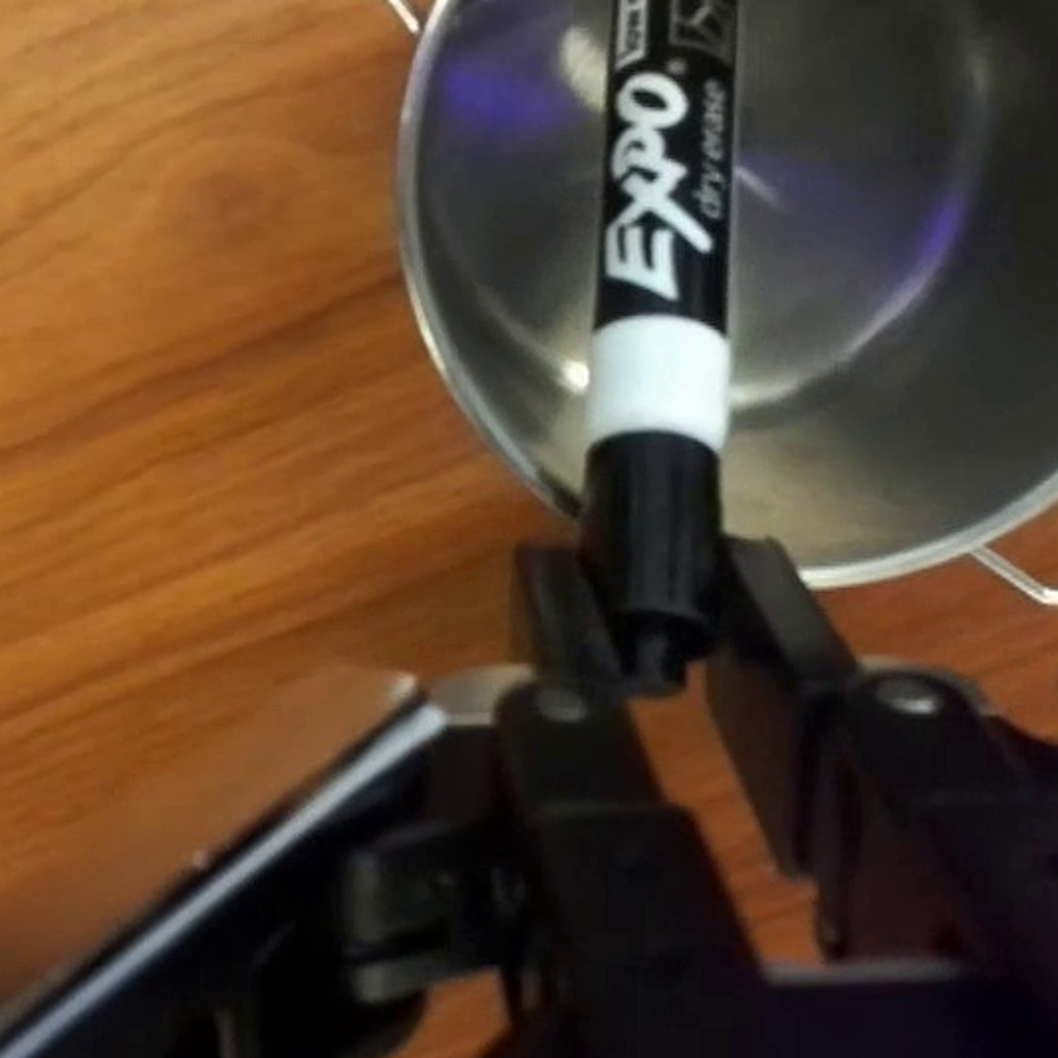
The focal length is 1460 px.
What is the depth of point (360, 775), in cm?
11.5
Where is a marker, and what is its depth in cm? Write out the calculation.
Pixel: (658, 399)
Edges: (598, 259), (729, 263)
Size in the image = √((729 − 598)² + (263 − 259)²) = 131 px
Real size ≈ 1.6 cm
Depth = focal length × real size / size in the image = 1460 × 1.6 / 131 = 17.8 cm
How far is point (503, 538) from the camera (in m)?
0.261
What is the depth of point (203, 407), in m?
0.251
